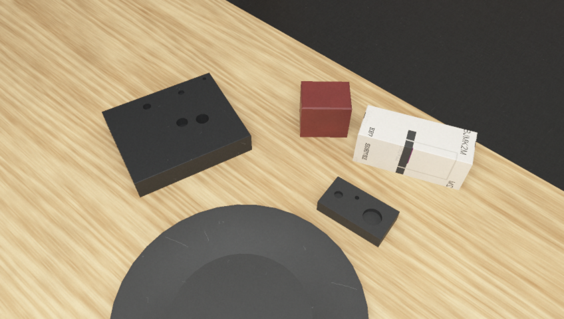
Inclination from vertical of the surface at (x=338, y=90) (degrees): 90
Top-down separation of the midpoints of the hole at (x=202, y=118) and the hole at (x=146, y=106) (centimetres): 7
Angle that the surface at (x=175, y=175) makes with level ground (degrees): 90
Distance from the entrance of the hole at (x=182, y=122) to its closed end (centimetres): 1
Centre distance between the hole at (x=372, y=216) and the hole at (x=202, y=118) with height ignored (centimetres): 21
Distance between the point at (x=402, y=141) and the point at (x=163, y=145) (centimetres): 25
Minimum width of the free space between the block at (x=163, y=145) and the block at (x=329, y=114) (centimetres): 6
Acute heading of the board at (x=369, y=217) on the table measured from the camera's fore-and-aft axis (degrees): 55
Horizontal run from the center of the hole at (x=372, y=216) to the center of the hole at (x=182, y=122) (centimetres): 23
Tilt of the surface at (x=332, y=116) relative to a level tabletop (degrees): 90
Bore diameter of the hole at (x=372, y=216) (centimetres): 2
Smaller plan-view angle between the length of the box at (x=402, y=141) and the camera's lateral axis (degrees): 19
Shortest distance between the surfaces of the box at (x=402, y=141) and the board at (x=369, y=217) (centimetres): 4
